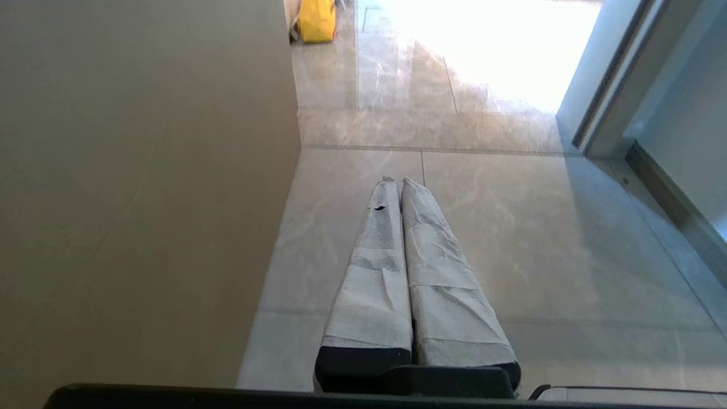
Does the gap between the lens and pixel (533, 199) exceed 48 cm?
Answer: yes
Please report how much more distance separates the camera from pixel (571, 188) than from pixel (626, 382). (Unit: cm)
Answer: roughly 38.1 cm
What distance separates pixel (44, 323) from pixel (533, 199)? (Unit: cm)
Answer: roughly 108.8 cm
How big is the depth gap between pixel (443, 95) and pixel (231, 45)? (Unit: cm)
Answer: roughly 85.8 cm
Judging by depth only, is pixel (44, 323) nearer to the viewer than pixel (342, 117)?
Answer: yes
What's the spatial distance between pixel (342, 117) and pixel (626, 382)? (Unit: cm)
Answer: roughly 111.6 cm
